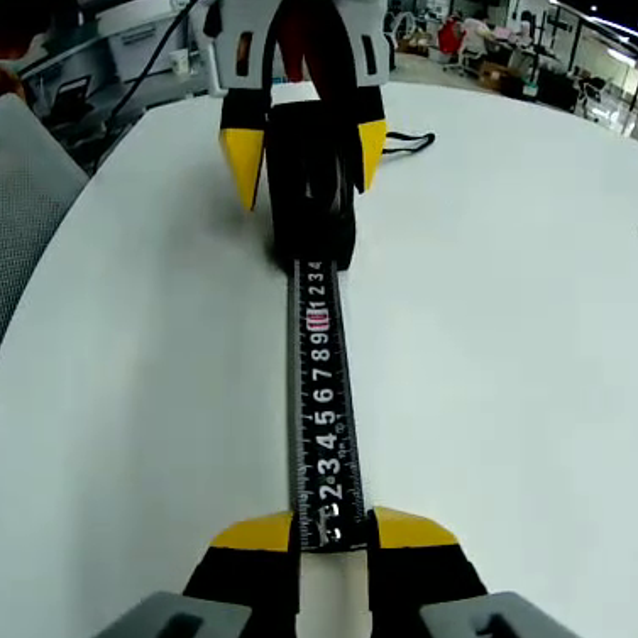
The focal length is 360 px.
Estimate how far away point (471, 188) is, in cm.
27.1
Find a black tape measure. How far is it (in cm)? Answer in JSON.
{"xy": [329, 505], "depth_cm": 11.6}
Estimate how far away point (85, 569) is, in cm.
10.2
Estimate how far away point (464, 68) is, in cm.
334.3
